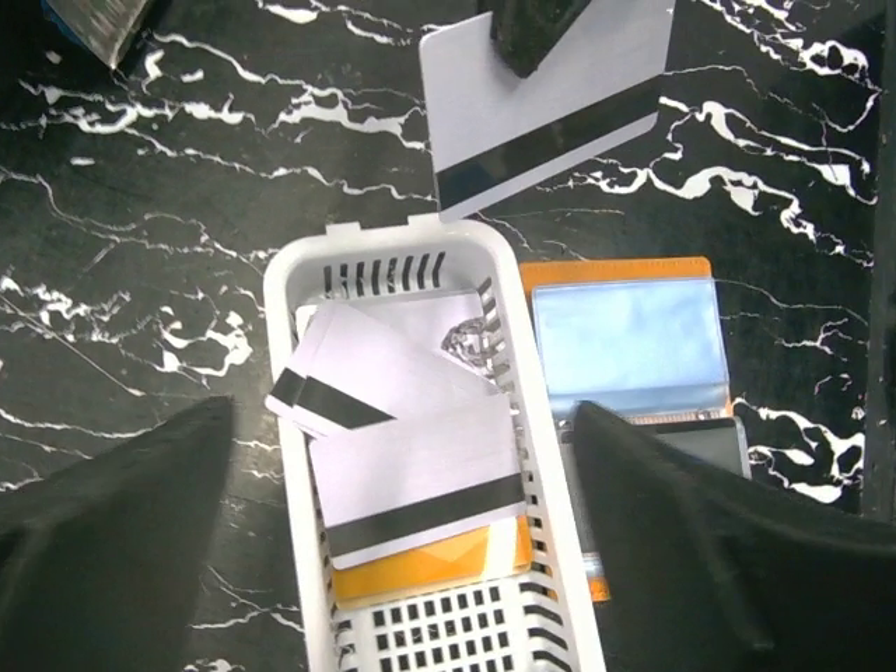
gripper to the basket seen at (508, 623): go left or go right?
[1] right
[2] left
[1] right

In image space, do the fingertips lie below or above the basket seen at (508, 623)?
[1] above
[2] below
[1] above

